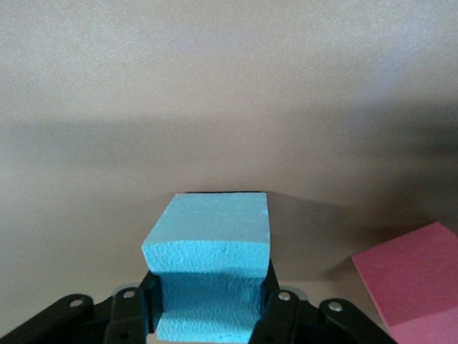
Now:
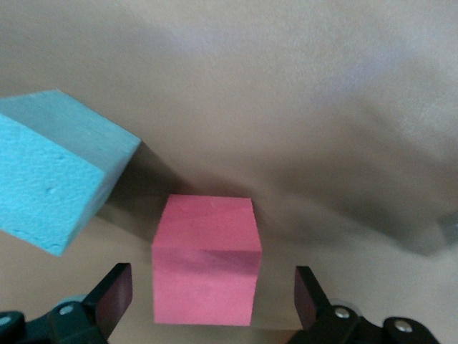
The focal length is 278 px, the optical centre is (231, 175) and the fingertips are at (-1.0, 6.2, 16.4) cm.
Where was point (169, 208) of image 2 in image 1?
[365, 273]
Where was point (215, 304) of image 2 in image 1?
out of view
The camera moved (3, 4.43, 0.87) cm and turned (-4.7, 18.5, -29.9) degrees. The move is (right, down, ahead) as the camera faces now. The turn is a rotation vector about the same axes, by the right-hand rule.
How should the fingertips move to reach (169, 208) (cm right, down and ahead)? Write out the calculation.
Match in image 1: (365, 273)
Lens distortion: small
With the camera's turn undone = (365, 273) rotated by (4.7, -18.5, 29.9) degrees = (215, 270)
Disparity in y = 270 − 208 = 62 px
Pixels from centre = 270 − 175 = 95 px
Depth = (focal length × move down − pixels from centre × move ahead) ÷ disparity = (278 × 4.43 − 95 × 0.87) ÷ 62 = (1231.54 − 82.65) ÷ 62 = 1148.89 ÷ 62 = 18.5 cm
Right of the camera = (x − centre x) × depth ÷ focal length = (169 − 231) × 18.5 ÷ 278 = -4.1 cm
Down from the camera = (y − centre y) × depth ÷ focal length = (208 − 175) × 18.5 ÷ 278 = 2.2 cm
Offset = (right, down, depth) − fingertips = (-4.1, 2.2, 18.5) − (-1.0, 6.2, 16.4) = (-3.1, -4.0, 2.1) cm
Is that point where the fingertips would close? no
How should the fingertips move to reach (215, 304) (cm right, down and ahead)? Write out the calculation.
Match in image 1: out of view, so can't triangulate
Depth ≈ 16.3 cm
Right of the camera = (x − centre x) × depth ÷ focal length = (215 − 231) × 16.3 ÷ 278 = -0.9 cm
Down from the camera = (y − centre y) × depth ÷ focal length = (304 − 175) × 16.3 ÷ 278 = 7.6 cm
Offset = (right, down, depth) − fingertips = (-0.9, 7.6, 16.3) − (-1.0, 6.2, 16.4) = (0.1, 1.4, -0.1) cm
Is that point where the fingertips would close? maybe
